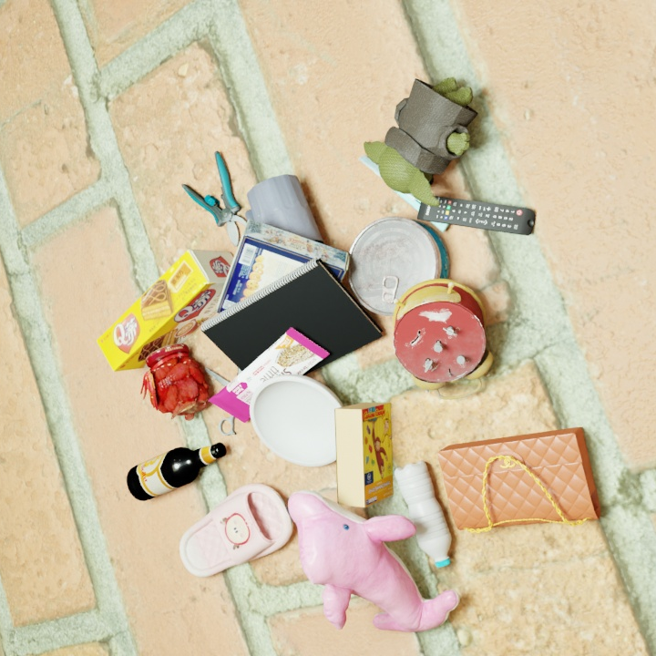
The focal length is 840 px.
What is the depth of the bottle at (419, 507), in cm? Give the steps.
Edge pixels: (407, 464), (443, 567)
Physical size ≈ 14.3 cm
Apparent size = sqrt((443 - 407)^2 + (567 - 464)^2) = 109 px
Distance from the camera = focal length * physical size / apparent size = 840 * 14.3 / 109 = 110.2 cm
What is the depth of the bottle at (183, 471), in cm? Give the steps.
Edge pixels: (128, 489), (225, 446)
Physical size ≈ 16.6 cm
Apparent size = sqrt((225 - 128)^2 + (489 - 446)^2) = 106 px
Distance from the camera = focal length * physical size / apparent size = 840 * 16.6 / 106 = 131.5 cm
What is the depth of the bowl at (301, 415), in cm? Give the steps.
Edge pixels: (250, 405), (342, 405)
Physical size ≈ 12.9 cm
Apparent size = 342 - 250 = 92 px
Distance from the camera = focal length * physical size / apparent size = 840 * 12.9 / 92 = 117.8 cm
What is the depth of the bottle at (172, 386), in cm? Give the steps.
Edge pixels: (176, 344), (176, 416)
Physical size ≈ 11.2 cm
Apparent size = 416 - 344 = 72 px
Distance from the camera = focal length * physical size / apparent size = 840 * 11.2 / 72 = 130.7 cm
